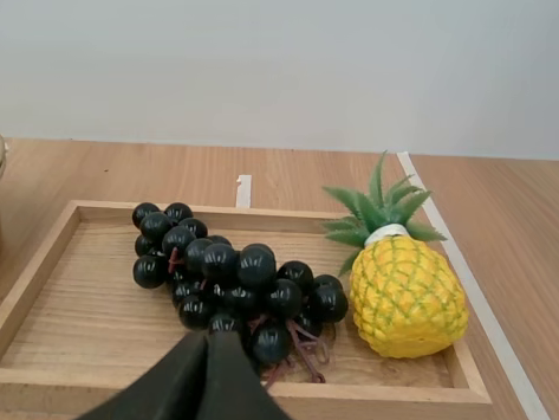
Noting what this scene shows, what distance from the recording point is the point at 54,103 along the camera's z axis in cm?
45.3

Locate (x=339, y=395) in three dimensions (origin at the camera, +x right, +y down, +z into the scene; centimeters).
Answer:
(2.9, 9.0, 21.8)

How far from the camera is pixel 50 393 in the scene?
0.712 ft

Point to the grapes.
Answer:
[227, 272]

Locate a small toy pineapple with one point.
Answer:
[403,288]

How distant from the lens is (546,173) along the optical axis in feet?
1.562

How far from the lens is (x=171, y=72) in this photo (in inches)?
17.29

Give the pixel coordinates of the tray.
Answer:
(59,318)

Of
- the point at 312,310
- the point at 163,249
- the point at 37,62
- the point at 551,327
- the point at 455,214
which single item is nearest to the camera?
the point at 312,310

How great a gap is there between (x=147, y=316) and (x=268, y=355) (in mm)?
89

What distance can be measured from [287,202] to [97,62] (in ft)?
0.743

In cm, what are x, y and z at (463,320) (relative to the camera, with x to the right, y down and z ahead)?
(9.5, 5.7, 23.6)

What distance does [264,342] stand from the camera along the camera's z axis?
0.225 metres

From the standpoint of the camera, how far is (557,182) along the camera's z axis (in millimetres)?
460

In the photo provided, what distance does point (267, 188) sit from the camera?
0.419 m

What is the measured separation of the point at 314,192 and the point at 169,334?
20.4cm

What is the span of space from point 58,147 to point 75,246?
185mm

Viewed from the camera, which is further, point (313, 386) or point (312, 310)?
point (312, 310)

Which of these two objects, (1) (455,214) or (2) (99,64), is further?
(2) (99,64)

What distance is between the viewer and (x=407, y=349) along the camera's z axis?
0.782 feet
